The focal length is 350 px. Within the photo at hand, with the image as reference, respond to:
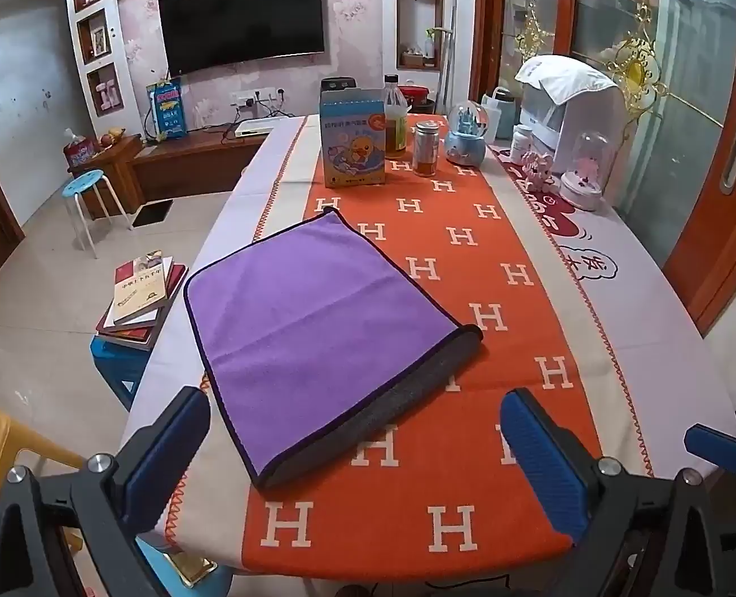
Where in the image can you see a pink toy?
[540, 170]

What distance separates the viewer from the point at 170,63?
5.495 feet

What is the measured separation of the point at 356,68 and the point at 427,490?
232.5 centimetres

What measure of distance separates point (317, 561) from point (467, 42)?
7.751 ft

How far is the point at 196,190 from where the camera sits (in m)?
2.109

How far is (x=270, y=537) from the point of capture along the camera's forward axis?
25.0 centimetres

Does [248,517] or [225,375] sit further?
[225,375]

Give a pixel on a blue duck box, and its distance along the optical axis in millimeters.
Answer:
(353,142), 597 millimeters

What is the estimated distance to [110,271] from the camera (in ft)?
5.283

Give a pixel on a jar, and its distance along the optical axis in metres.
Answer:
[427,148], 0.655 metres

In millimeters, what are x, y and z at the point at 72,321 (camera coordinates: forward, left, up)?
(1349, 1567, -131)

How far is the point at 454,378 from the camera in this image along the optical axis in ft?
1.221

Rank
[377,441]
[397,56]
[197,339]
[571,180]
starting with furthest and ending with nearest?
1. [397,56]
2. [571,180]
3. [197,339]
4. [377,441]

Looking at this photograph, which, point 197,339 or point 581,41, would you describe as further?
point 581,41

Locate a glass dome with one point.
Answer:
[587,170]

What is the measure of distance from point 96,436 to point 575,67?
6.362 feet

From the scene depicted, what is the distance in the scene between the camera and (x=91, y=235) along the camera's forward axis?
1860 millimetres

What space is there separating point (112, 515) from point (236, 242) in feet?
1.770

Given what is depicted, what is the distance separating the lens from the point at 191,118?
2.053m

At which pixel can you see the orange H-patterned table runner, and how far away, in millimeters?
(466, 261), 512 millimeters

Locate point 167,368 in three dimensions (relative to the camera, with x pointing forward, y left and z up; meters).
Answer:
(0.371, 0.246, -0.088)

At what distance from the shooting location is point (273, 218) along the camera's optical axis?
0.587m

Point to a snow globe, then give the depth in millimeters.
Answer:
(466, 137), 696 millimeters
